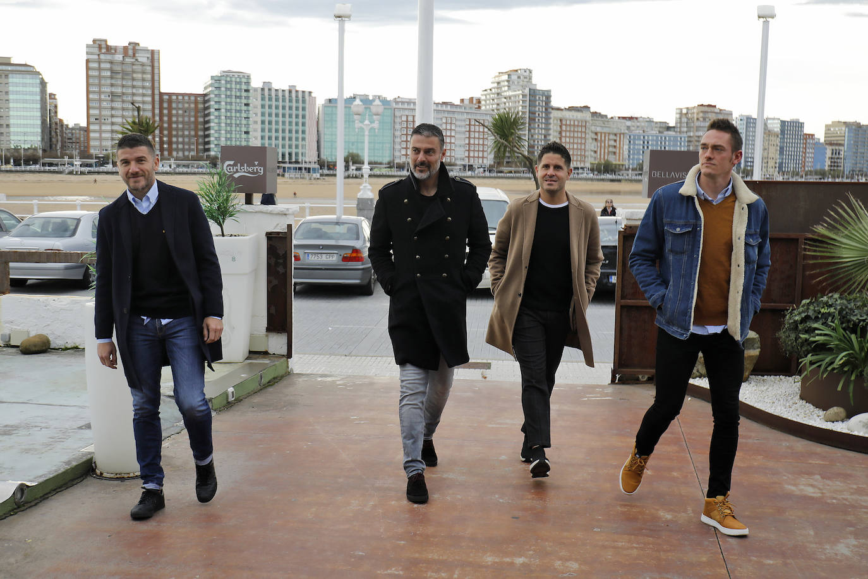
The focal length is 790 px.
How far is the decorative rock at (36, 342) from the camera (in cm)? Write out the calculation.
Edge pixels: (19, 347), (50, 341)
Actual size ≈ 31.2 cm
Size in the image = √((50 - 19)² + (347 - 341)²) = 32 px
Depth = focal length × actual size / size in the image = 790 × 31.2 / 32 = 770.2 cm
